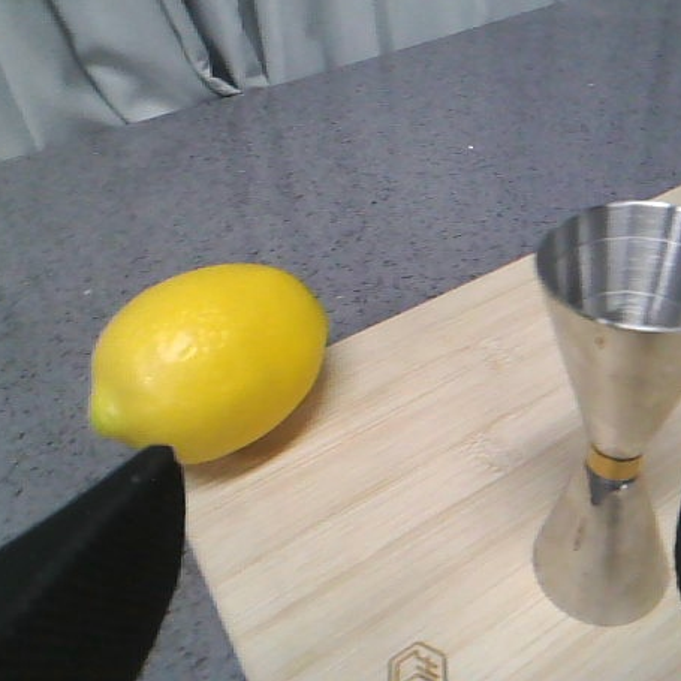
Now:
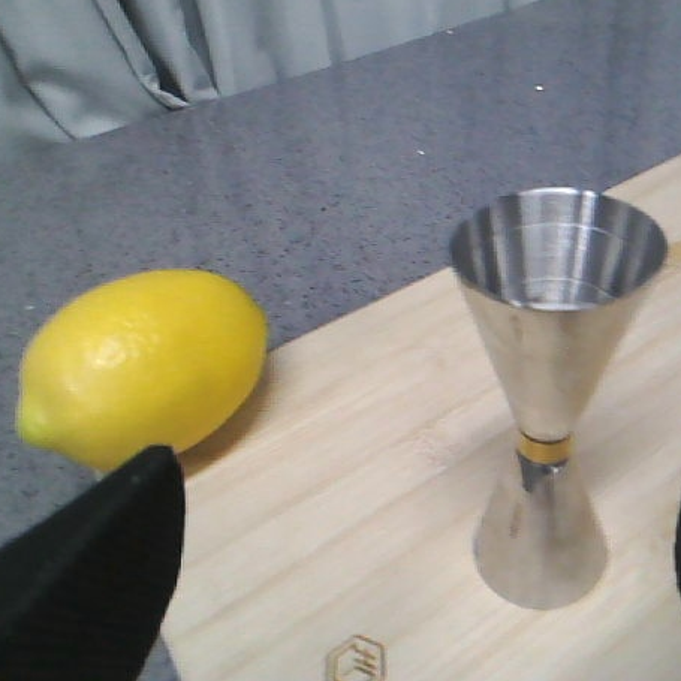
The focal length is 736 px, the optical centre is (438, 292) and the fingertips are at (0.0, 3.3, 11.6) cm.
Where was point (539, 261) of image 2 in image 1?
[622, 274]
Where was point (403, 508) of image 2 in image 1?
[461, 513]
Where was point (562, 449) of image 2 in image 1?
[633, 467]
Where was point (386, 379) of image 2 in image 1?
[442, 380]
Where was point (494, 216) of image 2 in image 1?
[581, 226]
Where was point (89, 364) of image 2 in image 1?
[161, 357]
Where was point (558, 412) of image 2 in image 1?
[633, 431]
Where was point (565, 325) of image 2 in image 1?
[652, 346]
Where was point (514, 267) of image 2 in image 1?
[596, 279]
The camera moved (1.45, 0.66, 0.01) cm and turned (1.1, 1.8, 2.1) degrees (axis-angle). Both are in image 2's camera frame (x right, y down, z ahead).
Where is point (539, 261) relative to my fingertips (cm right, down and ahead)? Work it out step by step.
Same point in image 1: (622, 274)
Lens distortion: small
Without the rotation = (622, 274) rotated by (-1.1, -1.8, -2.1) degrees = (597, 282)
Parallax in x = 597 - 539 = 58 px
Pixels from centre = 597 - 438 = 159 px
Depth = (focal length × move right - pixels from centre × move ahead) / parallax = (736 × 1.45 - 159 × 0.01) / 58 = (1067.2 - 1.59) / 58 = 1065.61 / 58 = 18.4 cm
Right of the camera = (x - centre x) × depth / focal length = (539 - 438) × 18.4 / 736 = 2.5 cm
Down from the camera = (y - centre y) × depth / focal length = (261 - 292) × 18.4 / 736 = -0.8 cm
Offset = (right, down, depth) - fingertips = (2.5, -0.8, 18.4) - (0.0, 3.3, 11.6) = (2.5, -4.1, 6.8) cm
Would closing now pinch that exact spot? no
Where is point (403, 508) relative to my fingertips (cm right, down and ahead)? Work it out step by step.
Same point in image 1: (461, 513)
Lens distortion: small
Without the rotation = (461, 513) rotated by (-1.1, -1.8, -2.1) degrees = (446, 528)
Parallax in x = 446 - 403 = 43 px
Pixels from centre = 446 - 438 = 8 px
Depth = (focal length × move right - pixels from centre × move ahead) / parallax = (736 × 1.45 - 8 × 0.01) / 43 = (1067.2 - 0.08) / 43 = 1067.12 / 43 = 24.8 cm
Right of the camera = (x - centre x) × depth / focal length = (403 - 438) × 24.8 / 736 = -1.2 cm
Down from the camera = (y - centre y) × depth / focal length = (508 - 292) × 24.8 / 736 = 7.3 cm
Offset = (right, down, depth) - fingertips = (-1.2, 7.3, 24.8) - (0.0, 3.3, 11.6) = (-1.2, 4.0, 13.2) cm
Would closing now pinch that exact spot? no
